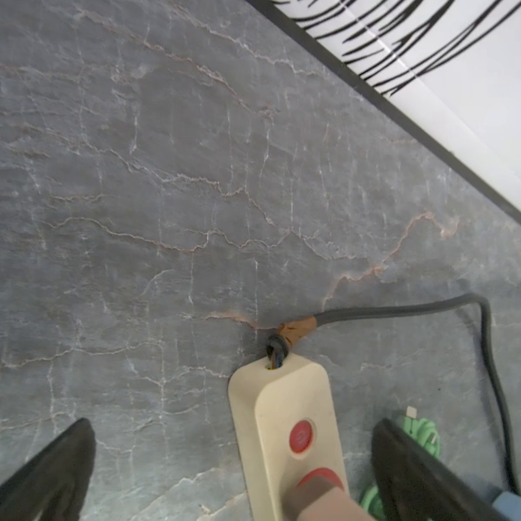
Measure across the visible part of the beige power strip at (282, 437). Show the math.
Physical size ≈ 5.3 cm
Opposite edges: (238, 446), (337, 427)
Size in the image = sqrt((337 - 238)^2 + (446 - 427)^2) = 101 px
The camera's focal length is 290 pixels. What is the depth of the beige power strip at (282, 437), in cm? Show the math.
Distance from the camera = focal length * physical size / size in the image = 290 * 5.3 / 101 = 15.2 cm
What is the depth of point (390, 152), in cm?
23.3
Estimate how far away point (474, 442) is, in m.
0.27
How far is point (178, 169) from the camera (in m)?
0.15
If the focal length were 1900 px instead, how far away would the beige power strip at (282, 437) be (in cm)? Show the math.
Distance from the camera = focal length * physical size / size in the image = 1900 * 5.3 / 101 = 99.7 cm
